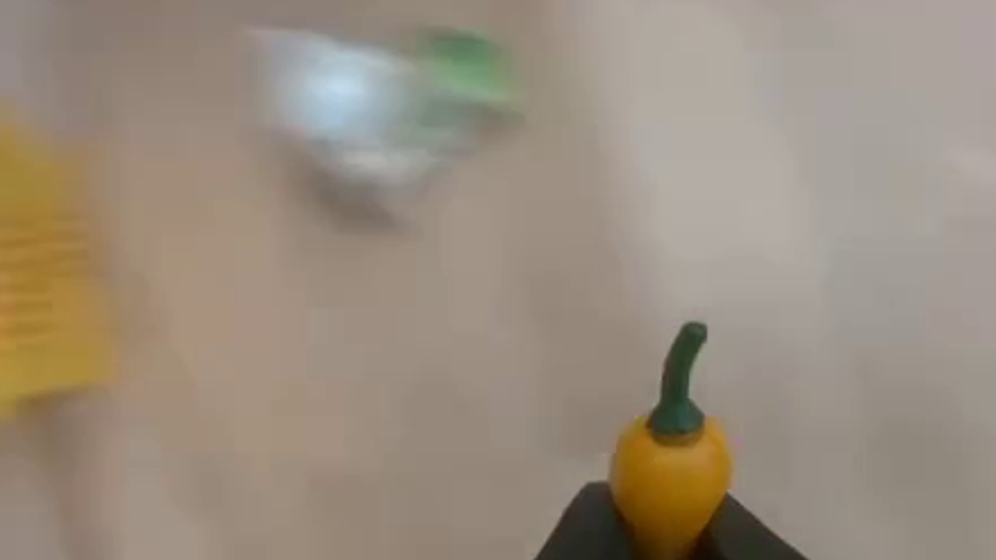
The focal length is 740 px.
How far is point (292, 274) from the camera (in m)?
0.26
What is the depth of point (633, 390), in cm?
23.7
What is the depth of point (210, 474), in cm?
27.1
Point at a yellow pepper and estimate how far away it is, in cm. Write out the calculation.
Location: (671, 456)
Edges: (626, 431), (728, 482)
Size in pixels = √((728 - 626)² + (482 - 431)²) = 114 px
Physical size ≈ 1.4 cm
Distance from the camera = focal length · physical size / size in pixels = 740 · 1.4 / 114 = 9.1 cm
